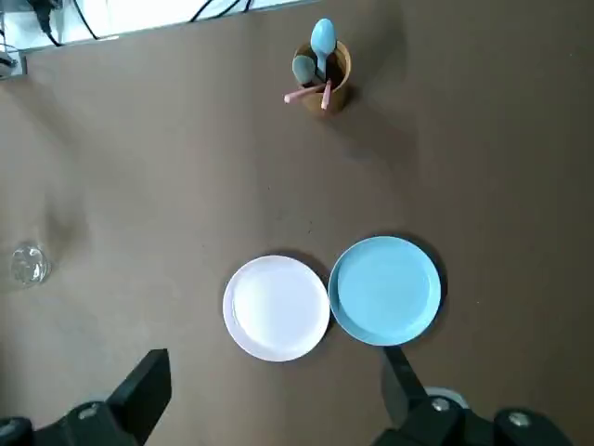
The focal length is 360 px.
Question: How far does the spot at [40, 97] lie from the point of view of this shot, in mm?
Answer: 651 millimetres.

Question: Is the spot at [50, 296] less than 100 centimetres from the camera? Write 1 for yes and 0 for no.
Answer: 1

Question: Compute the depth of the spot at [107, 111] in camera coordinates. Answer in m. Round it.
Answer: 0.64 metres.

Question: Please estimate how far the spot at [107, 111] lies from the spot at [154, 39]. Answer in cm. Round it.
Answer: 15 centimetres.

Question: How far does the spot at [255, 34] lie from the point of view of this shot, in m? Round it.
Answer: 0.61 metres.

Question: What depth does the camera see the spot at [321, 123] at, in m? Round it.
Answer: 0.60 metres.

